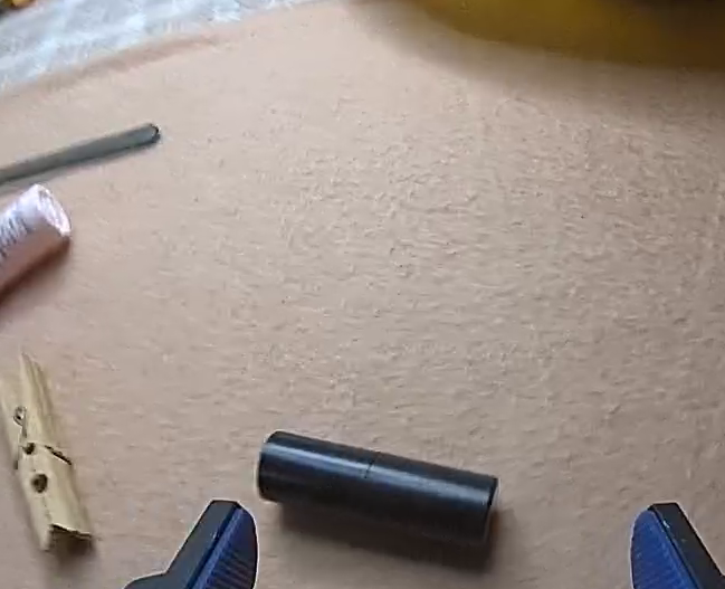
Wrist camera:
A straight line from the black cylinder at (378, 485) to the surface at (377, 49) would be 15.9 cm long.
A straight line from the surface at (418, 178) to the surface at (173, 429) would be 9.9 cm long.
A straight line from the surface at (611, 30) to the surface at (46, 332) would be 21.5 cm long.
